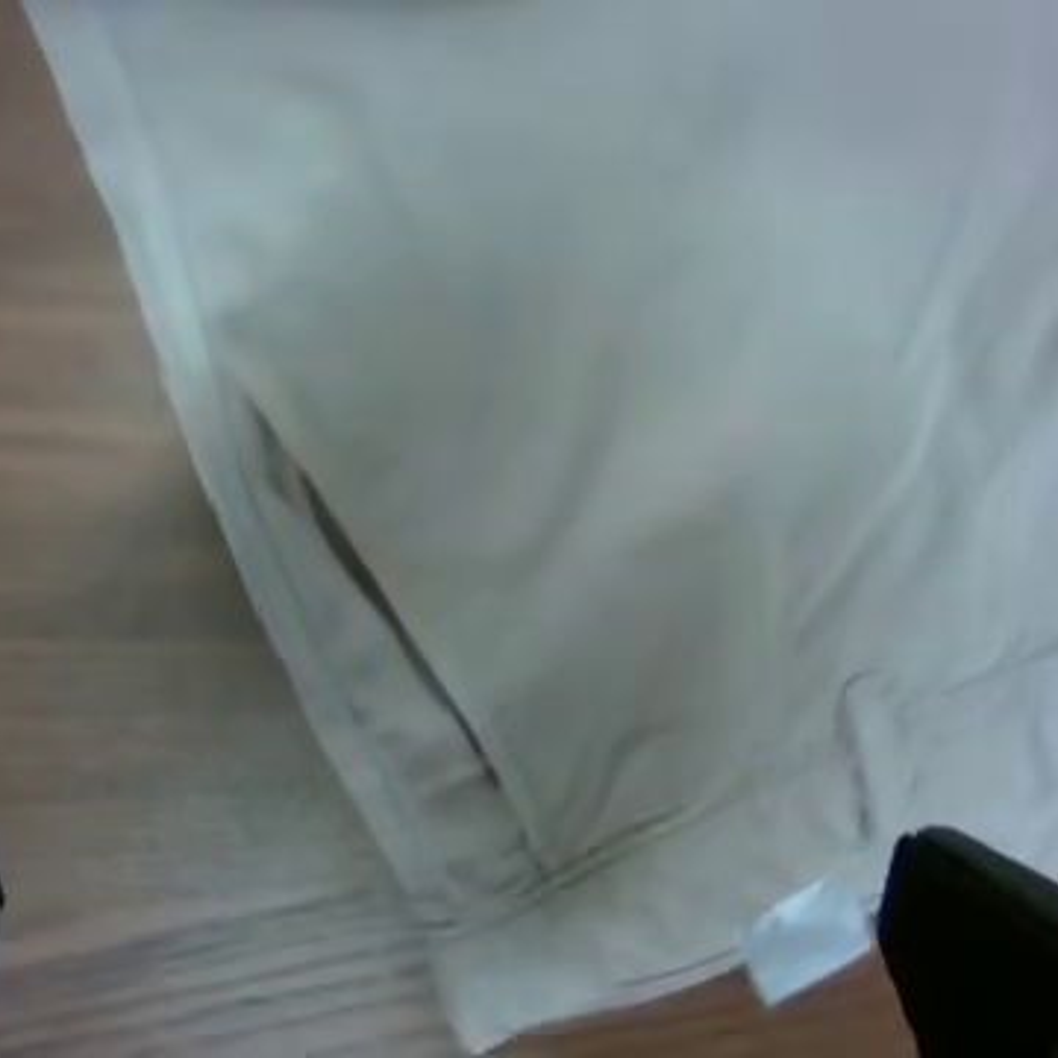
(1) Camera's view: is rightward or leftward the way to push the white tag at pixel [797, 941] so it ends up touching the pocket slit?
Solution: Leftward
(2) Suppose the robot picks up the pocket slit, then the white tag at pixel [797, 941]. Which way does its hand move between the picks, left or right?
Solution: Right
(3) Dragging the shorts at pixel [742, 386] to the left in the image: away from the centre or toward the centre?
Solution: Toward the centre
